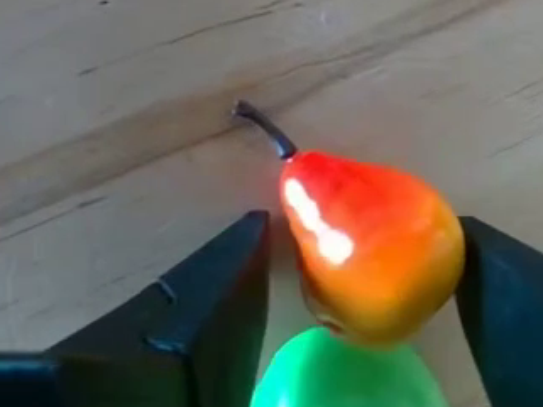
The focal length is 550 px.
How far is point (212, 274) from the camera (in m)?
0.076
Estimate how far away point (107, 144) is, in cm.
9.7
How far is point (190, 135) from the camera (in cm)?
10.1
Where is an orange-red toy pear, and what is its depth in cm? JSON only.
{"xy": [376, 227], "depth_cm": 8.7}
